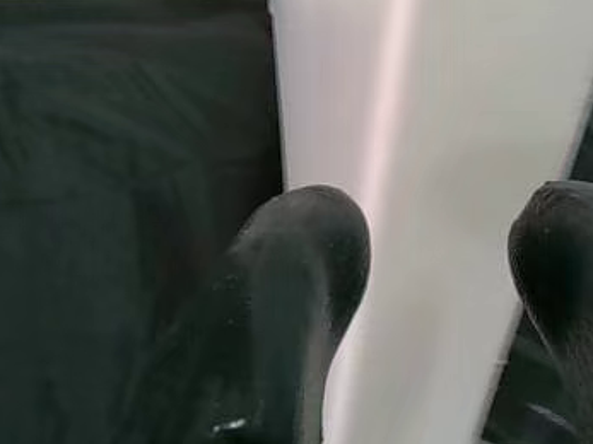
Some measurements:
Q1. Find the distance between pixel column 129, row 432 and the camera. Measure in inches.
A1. around 2.5 inches

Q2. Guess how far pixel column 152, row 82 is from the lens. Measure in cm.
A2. around 41.5 centimeters

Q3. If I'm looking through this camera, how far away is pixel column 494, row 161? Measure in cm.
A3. around 12.6 centimeters

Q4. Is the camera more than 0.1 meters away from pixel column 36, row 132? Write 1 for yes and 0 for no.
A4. 1

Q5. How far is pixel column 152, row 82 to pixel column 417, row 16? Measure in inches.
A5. around 12.8 inches

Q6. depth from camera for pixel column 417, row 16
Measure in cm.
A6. around 10.9 centimeters

